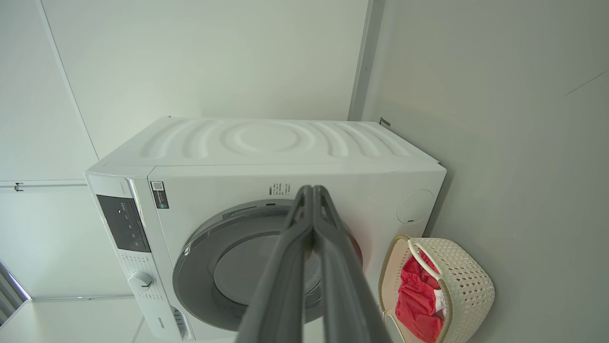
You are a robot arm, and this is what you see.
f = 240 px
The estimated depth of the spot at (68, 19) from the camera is 70.8 centimetres.
